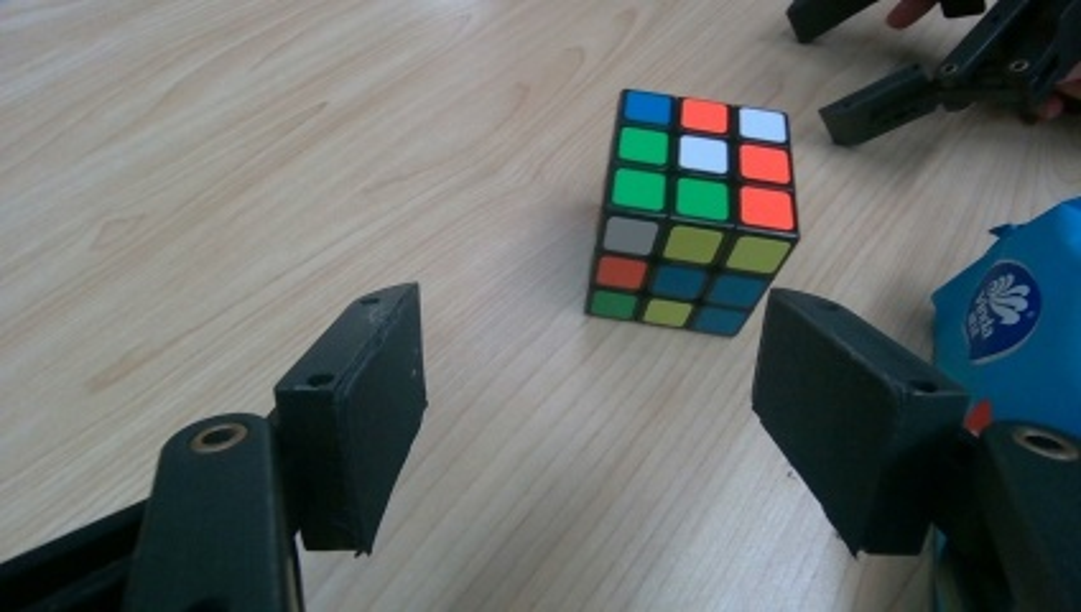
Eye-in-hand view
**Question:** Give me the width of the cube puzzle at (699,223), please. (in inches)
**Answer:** Looks like 2.1 in.

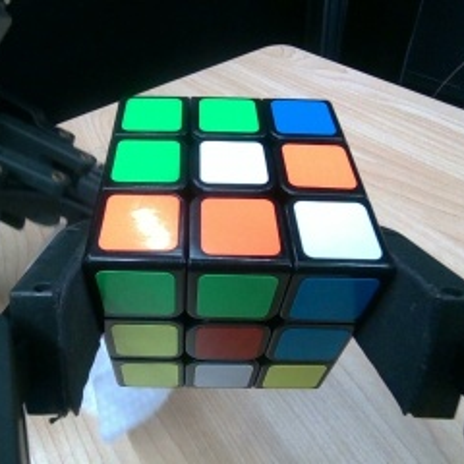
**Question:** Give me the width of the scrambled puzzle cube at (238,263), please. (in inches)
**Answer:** Looks like 1.9 in.

